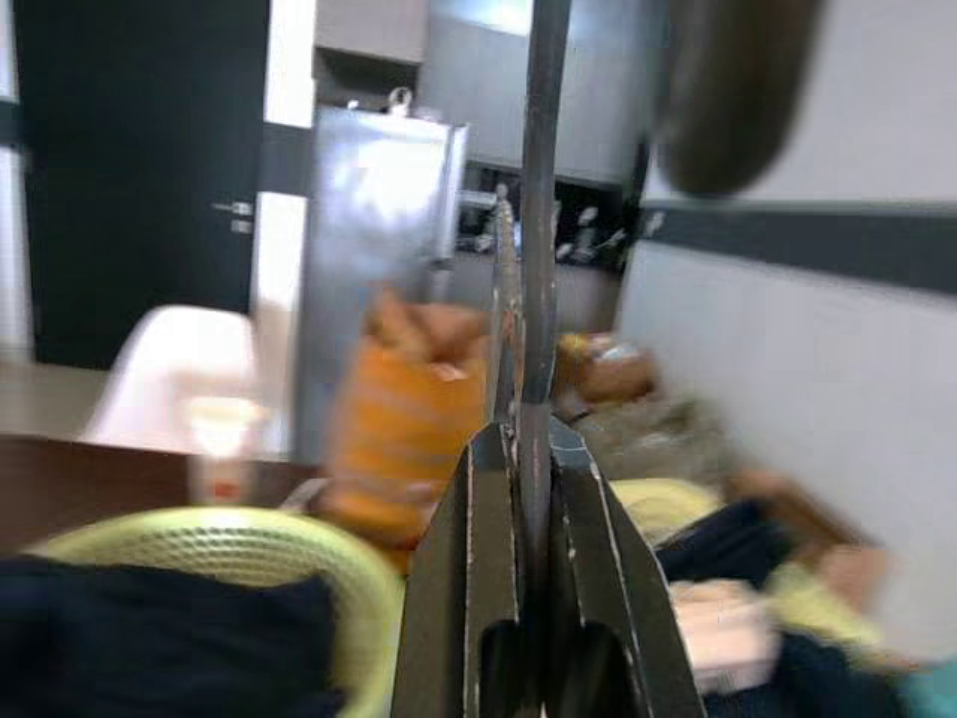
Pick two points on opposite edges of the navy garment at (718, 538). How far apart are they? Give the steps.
Actual span ≈ 6.6 cm
Opposite edges: (706, 516), (740, 579)
Apparent span = sqrt((740 - 706)^2 + (579 - 516)^2) = 72 px
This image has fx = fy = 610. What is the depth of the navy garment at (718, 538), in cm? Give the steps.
Depth = focal length * actual span / apparent span = 610 * 6.6 / 72 = 55.9 cm
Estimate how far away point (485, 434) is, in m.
0.092
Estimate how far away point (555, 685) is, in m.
0.071
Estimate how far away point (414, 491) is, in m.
0.596
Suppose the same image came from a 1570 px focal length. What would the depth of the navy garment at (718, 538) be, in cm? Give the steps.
Depth = focal length * actual span / apparent span = 1570 * 6.6 / 72 = 143.9 cm
